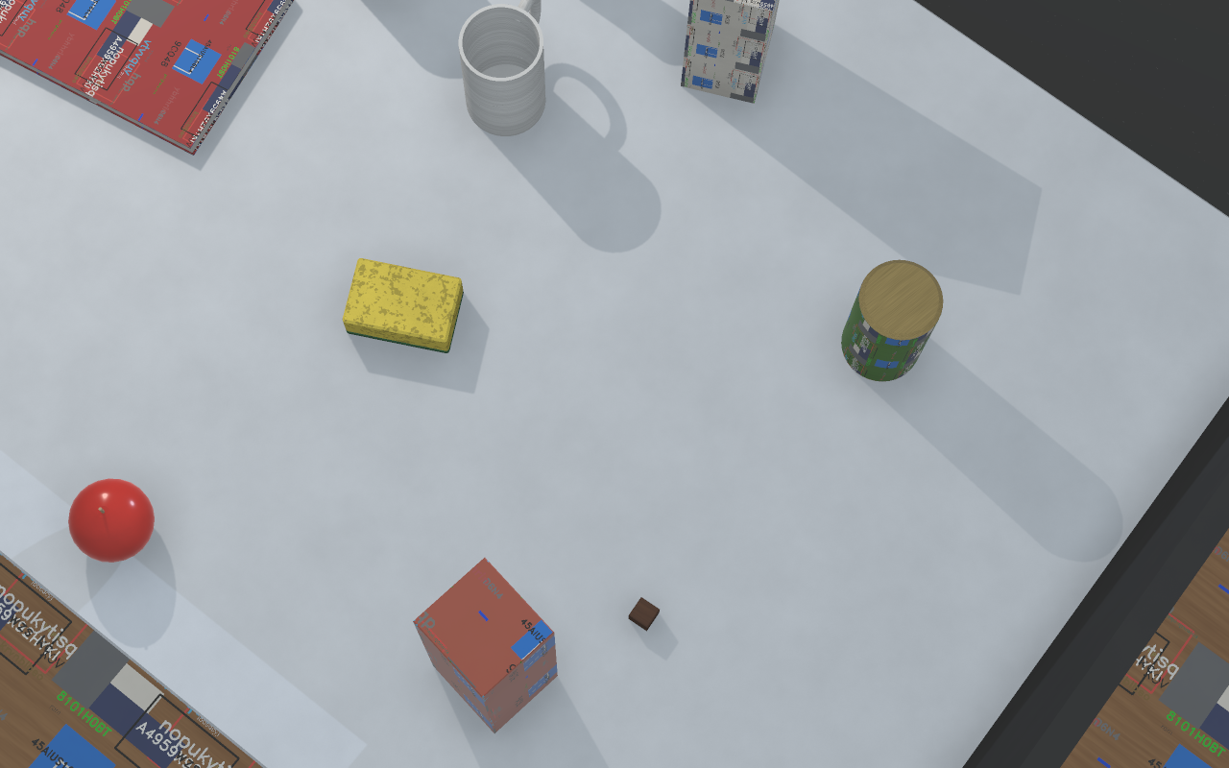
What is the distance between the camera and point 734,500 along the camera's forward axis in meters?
1.68

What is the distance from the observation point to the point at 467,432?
1.69 m

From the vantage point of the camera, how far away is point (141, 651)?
163.5cm

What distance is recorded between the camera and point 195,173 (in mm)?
1752

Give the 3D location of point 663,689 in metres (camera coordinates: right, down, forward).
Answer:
(0.039, 0.243, 1.633)

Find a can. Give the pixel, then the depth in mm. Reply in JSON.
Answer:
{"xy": [891, 320], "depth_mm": 1595}

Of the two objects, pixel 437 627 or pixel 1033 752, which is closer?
pixel 1033 752

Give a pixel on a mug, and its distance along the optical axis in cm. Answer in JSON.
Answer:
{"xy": [504, 55], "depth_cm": 176.3}

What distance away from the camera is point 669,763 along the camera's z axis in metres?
1.62

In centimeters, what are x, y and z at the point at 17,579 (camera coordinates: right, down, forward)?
(-65.6, 21.5, 225.9)

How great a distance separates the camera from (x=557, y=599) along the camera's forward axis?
1.65m

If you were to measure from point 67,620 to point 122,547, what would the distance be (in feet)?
2.24

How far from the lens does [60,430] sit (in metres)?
1.69

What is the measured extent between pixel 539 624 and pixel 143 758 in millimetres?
923

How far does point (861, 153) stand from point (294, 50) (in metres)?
0.50

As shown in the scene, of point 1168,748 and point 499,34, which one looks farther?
point 1168,748

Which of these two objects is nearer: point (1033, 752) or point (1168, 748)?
point (1033, 752)

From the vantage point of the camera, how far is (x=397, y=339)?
169.8cm

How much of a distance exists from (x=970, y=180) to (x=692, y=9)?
0.980 ft
